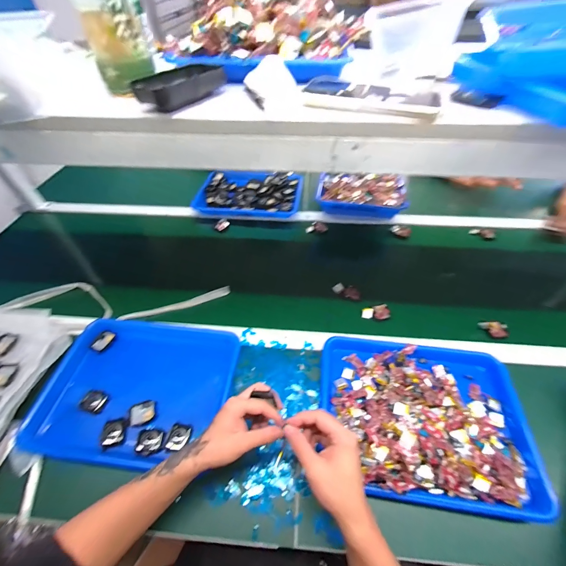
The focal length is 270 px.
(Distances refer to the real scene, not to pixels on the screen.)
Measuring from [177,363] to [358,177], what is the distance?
74.8 cm

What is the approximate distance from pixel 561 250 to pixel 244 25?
0.843m

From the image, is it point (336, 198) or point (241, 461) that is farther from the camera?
point (336, 198)

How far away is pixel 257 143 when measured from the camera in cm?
31.9

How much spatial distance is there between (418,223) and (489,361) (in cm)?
45.2

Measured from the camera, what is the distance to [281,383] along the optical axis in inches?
20.47

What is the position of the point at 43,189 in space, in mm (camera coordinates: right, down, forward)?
(-843, -329, 963)

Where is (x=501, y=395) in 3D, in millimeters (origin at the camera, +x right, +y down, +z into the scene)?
(386, 198, 483)

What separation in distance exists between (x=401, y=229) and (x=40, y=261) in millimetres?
1201

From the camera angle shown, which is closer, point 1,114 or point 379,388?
point 1,114

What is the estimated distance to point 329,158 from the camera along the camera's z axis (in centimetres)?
31.1

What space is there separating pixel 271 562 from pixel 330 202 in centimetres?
76.8

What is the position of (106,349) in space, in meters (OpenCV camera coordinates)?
(-0.367, 0.138, 0.569)

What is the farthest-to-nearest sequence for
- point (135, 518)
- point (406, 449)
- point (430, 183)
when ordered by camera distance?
point (430, 183) > point (406, 449) > point (135, 518)

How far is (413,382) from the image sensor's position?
48.5 cm

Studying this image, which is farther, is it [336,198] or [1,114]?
[336,198]

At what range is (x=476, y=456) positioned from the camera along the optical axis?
422 millimetres

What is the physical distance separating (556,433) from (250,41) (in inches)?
31.29

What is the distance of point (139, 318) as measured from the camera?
2.011 ft

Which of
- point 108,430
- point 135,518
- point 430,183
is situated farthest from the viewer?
point 430,183

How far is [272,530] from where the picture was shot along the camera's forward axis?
0.388 metres

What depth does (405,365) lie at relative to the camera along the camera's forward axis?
51.6cm

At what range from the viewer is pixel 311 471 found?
1.035ft
